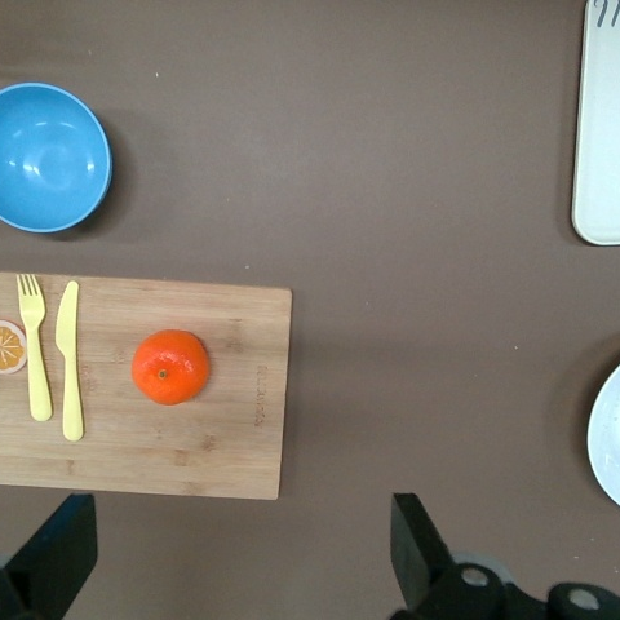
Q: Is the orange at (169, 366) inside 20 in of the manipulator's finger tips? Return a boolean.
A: true
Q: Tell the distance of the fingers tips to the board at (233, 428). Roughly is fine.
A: 39 cm
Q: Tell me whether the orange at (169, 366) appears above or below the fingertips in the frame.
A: above
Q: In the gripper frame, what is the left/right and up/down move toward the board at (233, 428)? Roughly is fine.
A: left: 4 cm, down: 10 cm
